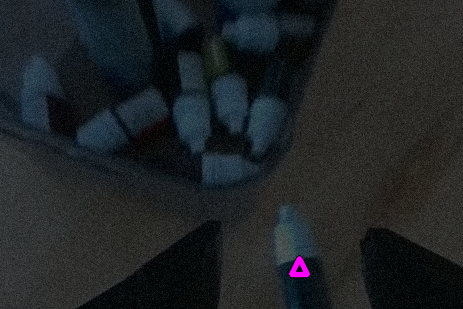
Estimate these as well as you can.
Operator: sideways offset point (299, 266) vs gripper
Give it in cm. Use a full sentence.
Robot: The lateral shift required before the jaws line up with point (299, 266) is 0.6 cm right.
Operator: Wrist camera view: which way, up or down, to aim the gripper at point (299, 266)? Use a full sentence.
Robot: As shown by the wrist cam, the gripper reaches point (299, 266) in aim by moving down.
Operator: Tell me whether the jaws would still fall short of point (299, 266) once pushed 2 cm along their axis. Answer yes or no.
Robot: Yes
